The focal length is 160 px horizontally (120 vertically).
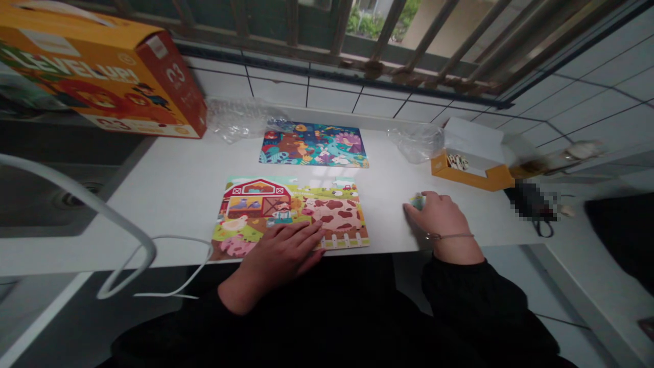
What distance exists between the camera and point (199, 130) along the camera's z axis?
1.358 feet

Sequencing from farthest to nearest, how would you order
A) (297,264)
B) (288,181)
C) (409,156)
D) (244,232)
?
(409,156) → (288,181) → (244,232) → (297,264)

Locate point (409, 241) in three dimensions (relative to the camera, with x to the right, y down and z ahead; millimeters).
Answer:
(178, 175, 377)

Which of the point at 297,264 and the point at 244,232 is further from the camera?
the point at 244,232

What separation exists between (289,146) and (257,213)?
261mm

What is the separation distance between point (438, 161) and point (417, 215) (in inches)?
11.20

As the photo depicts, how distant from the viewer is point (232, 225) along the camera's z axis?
1.055 ft

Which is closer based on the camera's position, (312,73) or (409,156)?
(312,73)

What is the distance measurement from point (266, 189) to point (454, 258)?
0.402m

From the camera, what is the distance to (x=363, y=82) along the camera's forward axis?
437 millimetres

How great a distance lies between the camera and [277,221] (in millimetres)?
344

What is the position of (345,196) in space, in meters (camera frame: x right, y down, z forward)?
(0.034, 0.038, 0.410)

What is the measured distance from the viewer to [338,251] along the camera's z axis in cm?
33.5

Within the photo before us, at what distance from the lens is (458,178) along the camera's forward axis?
0.506 m

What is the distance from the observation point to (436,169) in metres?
0.504

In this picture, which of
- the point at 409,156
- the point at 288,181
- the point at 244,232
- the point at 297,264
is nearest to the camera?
the point at 297,264

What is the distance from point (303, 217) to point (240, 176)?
0.193 m

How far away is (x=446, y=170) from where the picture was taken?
48.8cm

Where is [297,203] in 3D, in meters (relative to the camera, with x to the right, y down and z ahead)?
(-0.080, 0.057, 0.377)

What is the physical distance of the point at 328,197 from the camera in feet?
1.317

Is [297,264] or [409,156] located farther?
[409,156]

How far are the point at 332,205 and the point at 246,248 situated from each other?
20.6cm

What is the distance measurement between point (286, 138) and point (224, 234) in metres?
0.362
